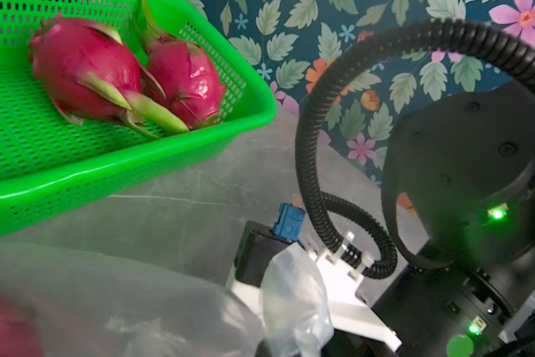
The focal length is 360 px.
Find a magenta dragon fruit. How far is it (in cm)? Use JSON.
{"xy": [88, 69], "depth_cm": 34.3}
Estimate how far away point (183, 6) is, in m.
0.510
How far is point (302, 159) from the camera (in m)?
0.139
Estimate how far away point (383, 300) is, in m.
0.198
